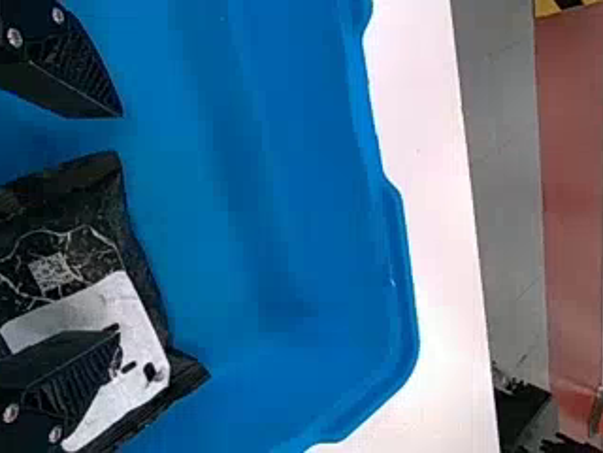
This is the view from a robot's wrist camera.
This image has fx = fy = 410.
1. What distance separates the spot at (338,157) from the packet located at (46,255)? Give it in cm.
approx. 14.9 centimeters
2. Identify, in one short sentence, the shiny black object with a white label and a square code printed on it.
It is a black plastic packet or mailing bag.
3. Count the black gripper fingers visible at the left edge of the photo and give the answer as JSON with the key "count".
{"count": 2}
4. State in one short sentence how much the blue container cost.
I can't tell the blue container's price from the photo.
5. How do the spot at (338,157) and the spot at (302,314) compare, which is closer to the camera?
the spot at (338,157)
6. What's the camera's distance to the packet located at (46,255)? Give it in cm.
approx. 15.7 centimeters
